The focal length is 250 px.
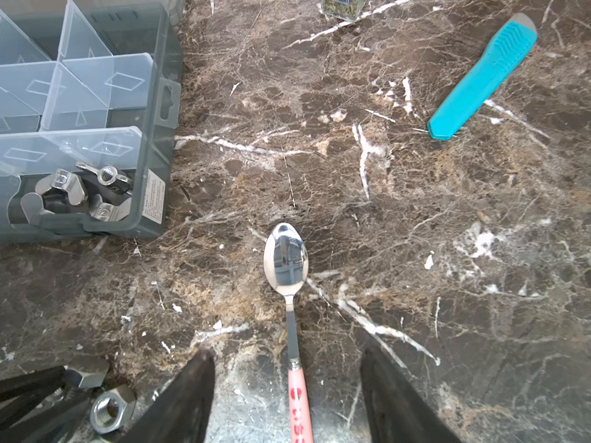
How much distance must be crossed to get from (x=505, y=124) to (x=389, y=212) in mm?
139

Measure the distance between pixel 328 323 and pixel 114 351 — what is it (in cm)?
16.8

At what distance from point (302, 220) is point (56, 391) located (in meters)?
0.21

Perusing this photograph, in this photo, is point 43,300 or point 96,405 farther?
point 43,300

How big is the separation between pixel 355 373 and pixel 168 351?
0.466 ft

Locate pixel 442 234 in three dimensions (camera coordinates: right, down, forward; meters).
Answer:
(0.121, 0.010, 0.209)

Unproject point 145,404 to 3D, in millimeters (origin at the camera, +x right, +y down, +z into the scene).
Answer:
(-111, 126, 182)

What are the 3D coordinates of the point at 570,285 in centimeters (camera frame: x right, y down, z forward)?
(21.0, 4.5, 19.6)

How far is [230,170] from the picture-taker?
0.751ft

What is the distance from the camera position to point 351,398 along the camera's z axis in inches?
7.06

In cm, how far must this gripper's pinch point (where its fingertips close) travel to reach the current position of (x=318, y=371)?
10.6

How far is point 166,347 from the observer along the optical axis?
19.1cm

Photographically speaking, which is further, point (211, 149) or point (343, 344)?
point (211, 149)

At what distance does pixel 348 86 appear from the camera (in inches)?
9.85

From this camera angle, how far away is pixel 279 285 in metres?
0.18

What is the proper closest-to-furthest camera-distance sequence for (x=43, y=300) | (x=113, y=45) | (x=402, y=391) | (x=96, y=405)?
1. (x=402, y=391)
2. (x=96, y=405)
3. (x=43, y=300)
4. (x=113, y=45)

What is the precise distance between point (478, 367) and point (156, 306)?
0.25m

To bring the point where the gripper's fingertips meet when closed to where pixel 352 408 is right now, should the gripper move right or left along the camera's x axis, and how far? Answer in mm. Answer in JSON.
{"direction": "right", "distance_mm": 43}

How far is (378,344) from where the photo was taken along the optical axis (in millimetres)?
188

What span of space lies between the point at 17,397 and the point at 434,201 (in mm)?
330

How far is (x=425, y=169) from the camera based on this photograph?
22.4cm

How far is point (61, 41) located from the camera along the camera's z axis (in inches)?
7.72

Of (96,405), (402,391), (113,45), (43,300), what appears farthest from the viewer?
(113,45)

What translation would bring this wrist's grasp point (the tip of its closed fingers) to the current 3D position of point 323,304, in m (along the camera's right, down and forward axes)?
(0.025, 0.011, 0.102)

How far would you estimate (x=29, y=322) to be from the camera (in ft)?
0.65

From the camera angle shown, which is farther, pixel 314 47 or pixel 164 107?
pixel 314 47

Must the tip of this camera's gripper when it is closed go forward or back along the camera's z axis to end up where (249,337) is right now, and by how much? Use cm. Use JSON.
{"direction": "forward", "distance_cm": 9.7}
